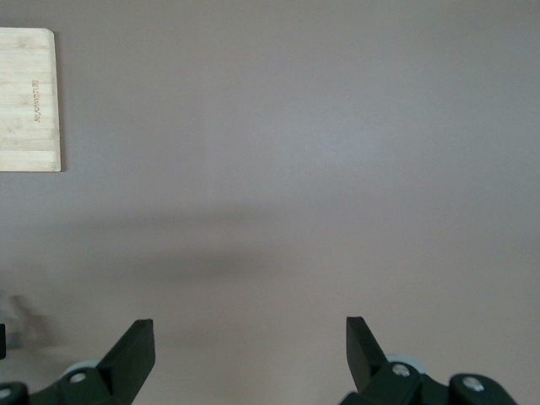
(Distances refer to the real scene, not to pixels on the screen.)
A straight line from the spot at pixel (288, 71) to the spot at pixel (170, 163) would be 0.264 meters long.
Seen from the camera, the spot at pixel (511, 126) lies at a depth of 0.572 meters.
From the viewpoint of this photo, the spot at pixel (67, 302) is 0.607 meters away.
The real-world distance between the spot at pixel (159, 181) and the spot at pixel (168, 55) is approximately 0.221 meters.
